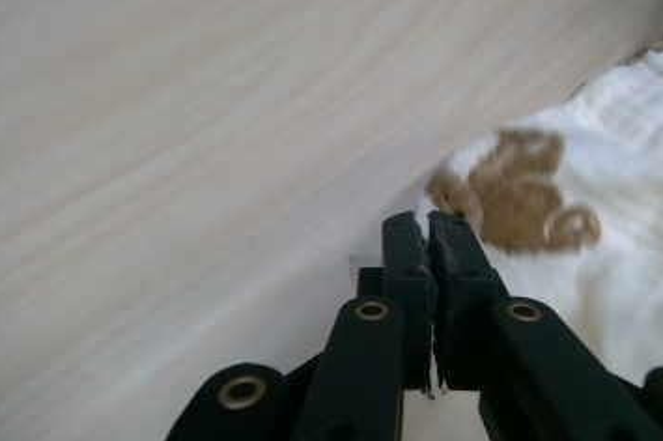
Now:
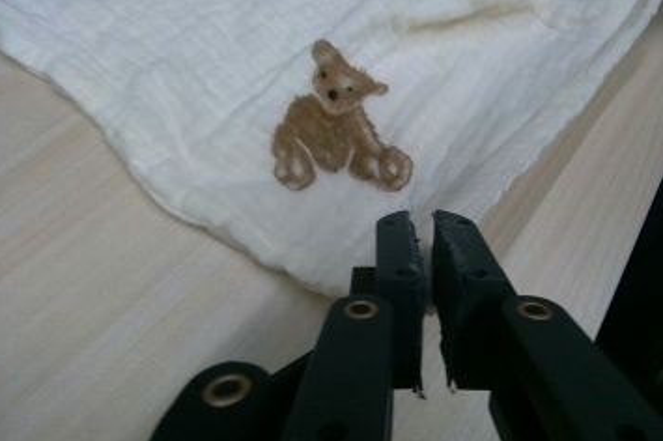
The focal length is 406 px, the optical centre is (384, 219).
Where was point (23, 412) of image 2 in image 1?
out of view
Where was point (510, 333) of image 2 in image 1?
on the gripper
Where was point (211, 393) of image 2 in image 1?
on the gripper
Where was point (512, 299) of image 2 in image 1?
on the gripper
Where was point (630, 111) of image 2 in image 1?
out of view
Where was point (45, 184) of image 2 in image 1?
out of view
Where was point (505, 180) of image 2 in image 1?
out of view
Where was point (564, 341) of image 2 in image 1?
on the gripper
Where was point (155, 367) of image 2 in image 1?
out of view
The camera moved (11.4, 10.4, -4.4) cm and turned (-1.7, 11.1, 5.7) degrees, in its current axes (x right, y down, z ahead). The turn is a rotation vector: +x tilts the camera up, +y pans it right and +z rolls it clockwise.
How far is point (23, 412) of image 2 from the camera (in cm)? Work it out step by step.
Match in image 1: out of view, so can't triangulate
Depth by eye ≈ 12.4 cm
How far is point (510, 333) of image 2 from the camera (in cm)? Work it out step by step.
Match in image 1: it moves with the camera, so can't triangulate
Depth by eye ≈ 6.6 cm
